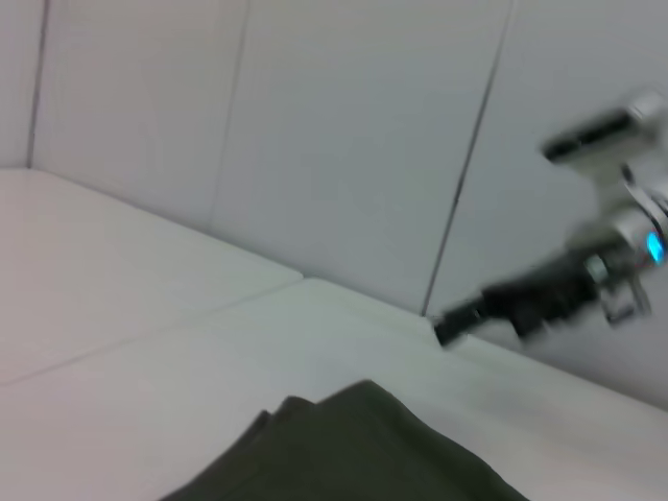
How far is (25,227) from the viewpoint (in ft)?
2.759

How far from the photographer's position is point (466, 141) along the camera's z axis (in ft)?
2.723

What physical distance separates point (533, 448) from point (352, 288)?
39.0cm

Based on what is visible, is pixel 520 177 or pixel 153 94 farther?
pixel 153 94

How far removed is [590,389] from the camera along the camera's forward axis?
30.86 inches

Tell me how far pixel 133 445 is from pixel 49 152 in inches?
31.66

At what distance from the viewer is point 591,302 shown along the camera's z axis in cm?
49.2

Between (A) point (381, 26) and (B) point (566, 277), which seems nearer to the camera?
(B) point (566, 277)

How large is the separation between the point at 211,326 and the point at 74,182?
22.22 inches

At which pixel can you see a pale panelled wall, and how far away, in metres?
(314, 137), 0.915 metres

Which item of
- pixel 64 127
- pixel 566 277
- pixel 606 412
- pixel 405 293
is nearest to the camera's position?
pixel 566 277

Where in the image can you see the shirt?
[355, 450]

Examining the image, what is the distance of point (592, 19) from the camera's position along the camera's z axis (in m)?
0.747

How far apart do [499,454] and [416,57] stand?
0.512 meters

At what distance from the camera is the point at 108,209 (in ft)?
3.324

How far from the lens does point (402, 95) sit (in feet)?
2.800

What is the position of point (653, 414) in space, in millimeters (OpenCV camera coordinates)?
(384, 189, 755)

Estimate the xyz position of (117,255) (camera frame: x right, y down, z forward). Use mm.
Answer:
(-270, 1, 826)

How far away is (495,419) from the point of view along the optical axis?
63.8cm
